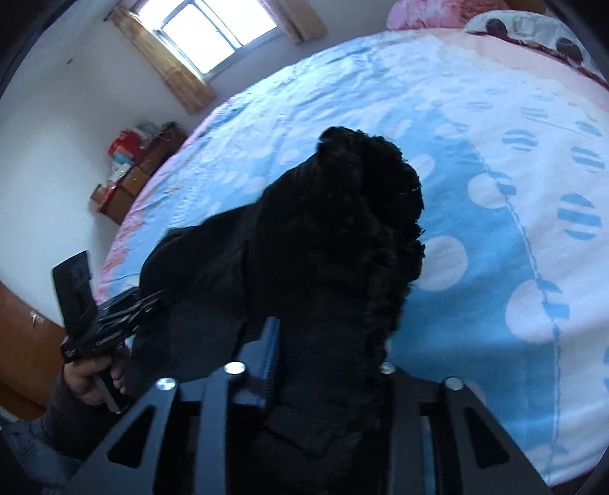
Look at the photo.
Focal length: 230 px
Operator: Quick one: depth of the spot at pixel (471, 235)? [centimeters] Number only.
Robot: 9.5
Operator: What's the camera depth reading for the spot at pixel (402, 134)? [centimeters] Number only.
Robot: 17.3
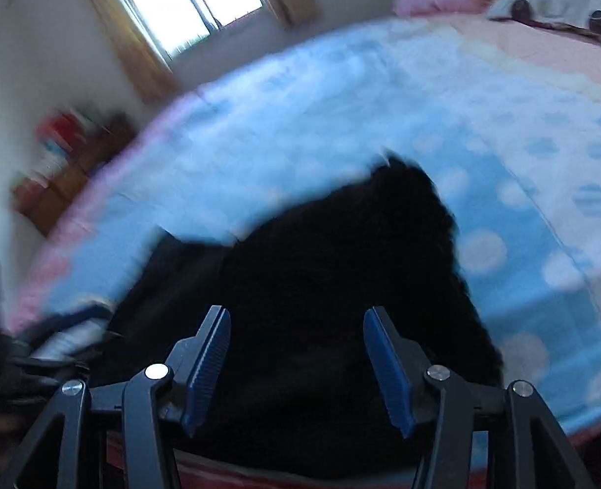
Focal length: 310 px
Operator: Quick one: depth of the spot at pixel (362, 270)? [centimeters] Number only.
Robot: 18.9
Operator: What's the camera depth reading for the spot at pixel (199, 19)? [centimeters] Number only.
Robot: 182.4
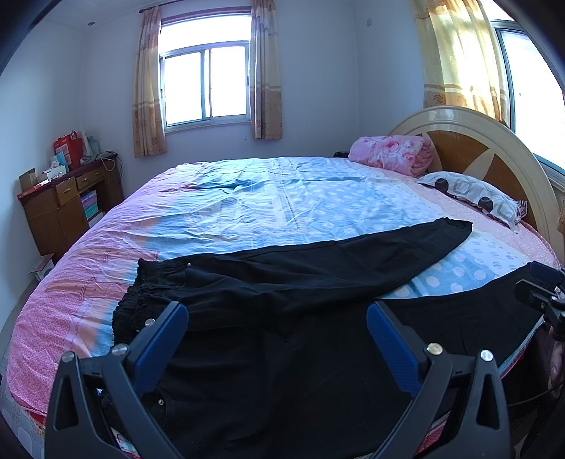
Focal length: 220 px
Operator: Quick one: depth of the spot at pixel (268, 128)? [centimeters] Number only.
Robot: 194.8
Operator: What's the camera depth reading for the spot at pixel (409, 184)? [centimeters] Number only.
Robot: 87.7
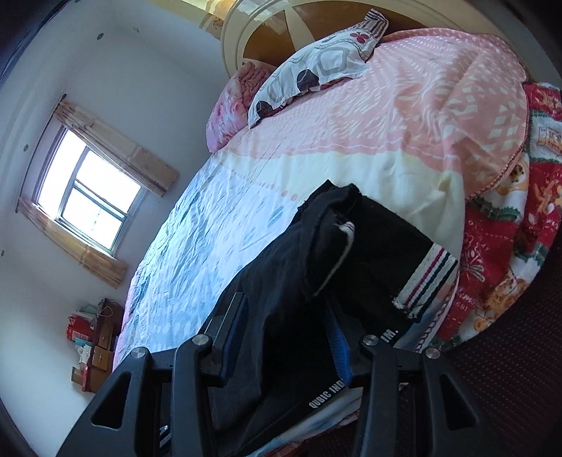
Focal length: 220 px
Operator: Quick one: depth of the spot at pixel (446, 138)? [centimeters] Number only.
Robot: 9.4
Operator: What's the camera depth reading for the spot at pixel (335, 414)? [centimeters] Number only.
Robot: 10.0
